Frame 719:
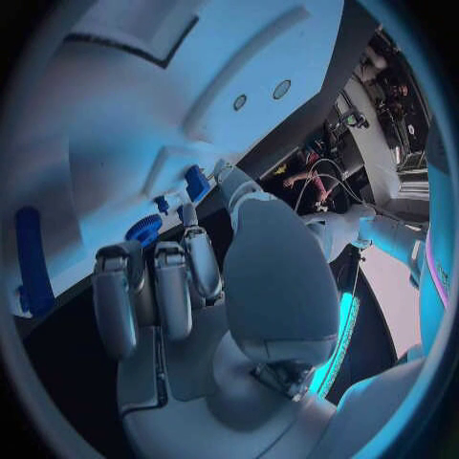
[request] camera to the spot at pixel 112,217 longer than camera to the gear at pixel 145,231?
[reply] no
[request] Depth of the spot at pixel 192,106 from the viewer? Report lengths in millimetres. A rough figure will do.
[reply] 69 mm
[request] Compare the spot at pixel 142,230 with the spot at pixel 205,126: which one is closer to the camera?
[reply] the spot at pixel 205,126
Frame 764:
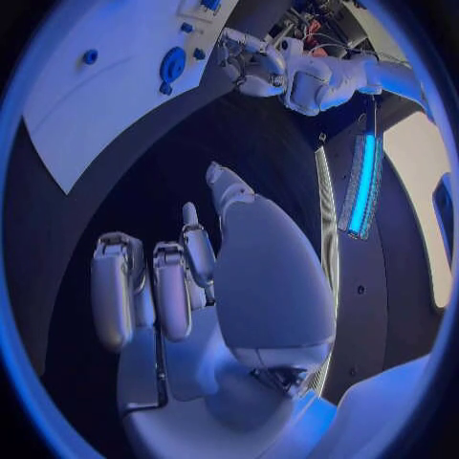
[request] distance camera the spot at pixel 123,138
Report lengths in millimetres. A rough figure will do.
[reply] 184 mm
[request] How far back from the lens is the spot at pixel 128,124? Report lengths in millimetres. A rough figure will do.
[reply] 170 mm
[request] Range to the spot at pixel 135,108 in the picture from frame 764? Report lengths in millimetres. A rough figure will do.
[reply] 159 mm
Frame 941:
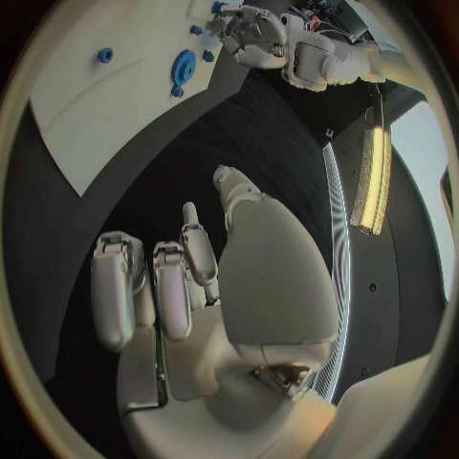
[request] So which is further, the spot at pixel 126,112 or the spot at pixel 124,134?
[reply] the spot at pixel 124,134
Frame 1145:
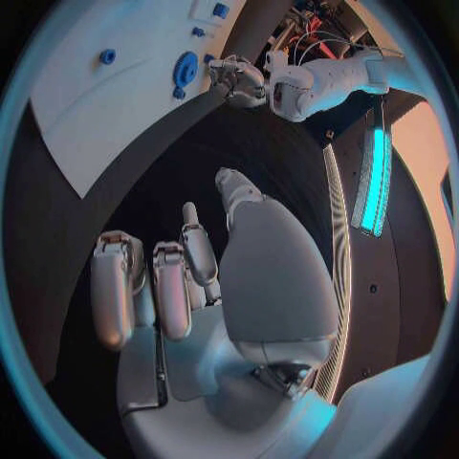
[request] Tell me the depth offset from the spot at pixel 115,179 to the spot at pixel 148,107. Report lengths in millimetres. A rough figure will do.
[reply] -27 mm
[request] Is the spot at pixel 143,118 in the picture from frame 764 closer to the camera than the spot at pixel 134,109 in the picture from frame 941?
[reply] no
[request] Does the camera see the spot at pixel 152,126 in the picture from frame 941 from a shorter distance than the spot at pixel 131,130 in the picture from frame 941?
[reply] no
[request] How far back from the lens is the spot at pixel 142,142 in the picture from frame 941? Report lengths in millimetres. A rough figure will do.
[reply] 222 mm
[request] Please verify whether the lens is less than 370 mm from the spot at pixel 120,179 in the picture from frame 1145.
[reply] yes
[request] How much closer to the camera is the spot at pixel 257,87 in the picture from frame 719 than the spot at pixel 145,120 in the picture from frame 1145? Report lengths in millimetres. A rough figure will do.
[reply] 103 mm
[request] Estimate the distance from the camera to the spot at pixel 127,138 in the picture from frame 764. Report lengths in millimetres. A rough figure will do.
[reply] 198 mm
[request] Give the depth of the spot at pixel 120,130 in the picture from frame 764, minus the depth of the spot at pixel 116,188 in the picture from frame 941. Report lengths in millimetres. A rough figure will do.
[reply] -53 mm
